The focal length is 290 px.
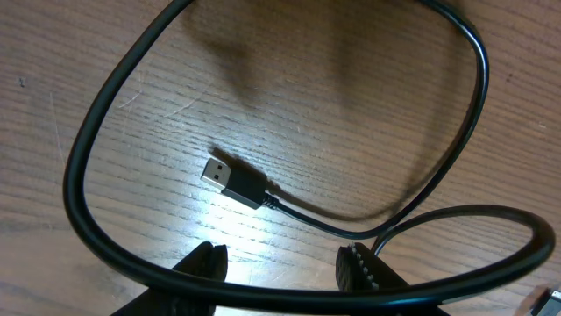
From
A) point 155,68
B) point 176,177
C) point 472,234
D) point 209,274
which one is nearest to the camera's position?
point 209,274

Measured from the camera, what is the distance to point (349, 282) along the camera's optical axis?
7.5 centimetres

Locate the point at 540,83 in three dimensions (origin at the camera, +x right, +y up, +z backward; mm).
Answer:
(131, 38, -143)

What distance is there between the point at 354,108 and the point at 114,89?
0.113 m

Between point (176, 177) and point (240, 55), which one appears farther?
point (176, 177)

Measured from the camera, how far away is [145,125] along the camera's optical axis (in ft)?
0.451

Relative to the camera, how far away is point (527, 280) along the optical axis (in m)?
0.205

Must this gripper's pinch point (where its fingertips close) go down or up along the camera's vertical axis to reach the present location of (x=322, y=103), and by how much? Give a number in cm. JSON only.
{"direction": "up", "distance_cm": 6.1}

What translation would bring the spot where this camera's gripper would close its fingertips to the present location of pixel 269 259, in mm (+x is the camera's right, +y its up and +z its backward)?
(-8, -29, -83)

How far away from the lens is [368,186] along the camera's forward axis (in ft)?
0.529

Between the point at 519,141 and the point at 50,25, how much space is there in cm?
23.6

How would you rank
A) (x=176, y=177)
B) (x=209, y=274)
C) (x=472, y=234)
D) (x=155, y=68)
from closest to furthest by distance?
(x=209, y=274)
(x=155, y=68)
(x=176, y=177)
(x=472, y=234)

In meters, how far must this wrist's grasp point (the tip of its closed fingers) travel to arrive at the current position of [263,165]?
0.064

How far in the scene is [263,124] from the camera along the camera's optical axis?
14.2 centimetres

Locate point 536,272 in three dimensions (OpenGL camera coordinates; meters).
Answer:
(0.182, -0.082, -0.203)

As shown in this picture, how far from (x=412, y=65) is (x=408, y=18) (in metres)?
0.021

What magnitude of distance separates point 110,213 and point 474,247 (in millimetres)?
227

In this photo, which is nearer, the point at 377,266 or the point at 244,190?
the point at 377,266

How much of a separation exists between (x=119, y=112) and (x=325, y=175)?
108 mm

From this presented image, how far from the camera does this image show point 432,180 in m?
0.162

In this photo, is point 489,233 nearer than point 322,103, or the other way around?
point 322,103

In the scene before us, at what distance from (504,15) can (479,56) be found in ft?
0.063

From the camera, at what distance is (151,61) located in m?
0.126

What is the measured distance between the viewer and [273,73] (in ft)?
0.432

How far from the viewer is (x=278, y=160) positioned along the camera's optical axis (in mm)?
150

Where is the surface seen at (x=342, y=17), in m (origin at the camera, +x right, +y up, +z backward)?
(0.026, 0.062, -0.124)

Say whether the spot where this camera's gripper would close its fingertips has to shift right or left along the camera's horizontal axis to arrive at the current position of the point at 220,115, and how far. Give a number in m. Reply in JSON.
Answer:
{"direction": "left", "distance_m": 0.029}
